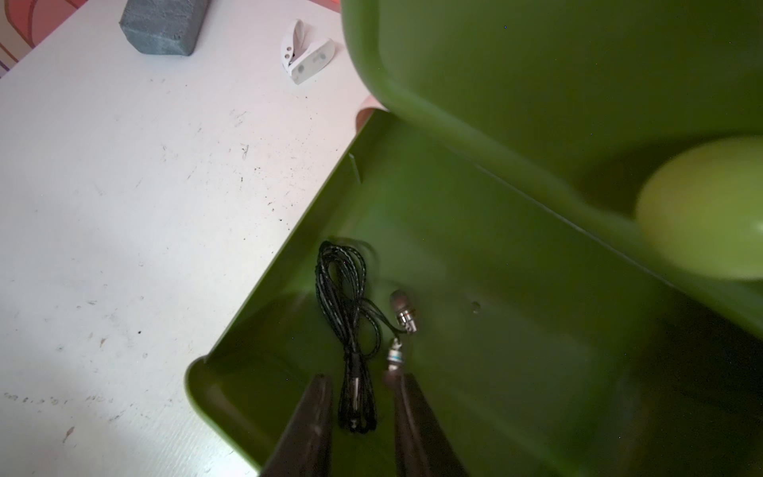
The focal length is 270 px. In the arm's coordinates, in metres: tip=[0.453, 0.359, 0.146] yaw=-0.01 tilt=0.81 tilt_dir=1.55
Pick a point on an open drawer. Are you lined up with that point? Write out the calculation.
Open drawer: pixel (515, 351)
Spot straight below the gripper: (368, 373)
Error right in the picture ~ 0.082 m
Error up in the picture ~ 0.011 m
Picture right, in the arm's axes = (cos(yaw), sin(yaw)) = (cos(-0.01), sin(-0.01)) = (1.000, -0.010)
Picture up, in the arm's axes = (-sin(yaw), cos(yaw)) = (0.010, 1.000)
Move = error right * picture right + error up * picture up = 0.082 * (1.000, -0.010) + 0.011 * (0.010, 1.000) = (0.082, 0.010) m
Goal = tip + move = (0.453, 0.359) + (0.082, 0.010) = (0.535, 0.369) m
Length of the move = sqrt(0.082**2 + 0.010**2) = 0.083 m
Lined up (within 0.02 m)? 0.083 >= 0.02, so no
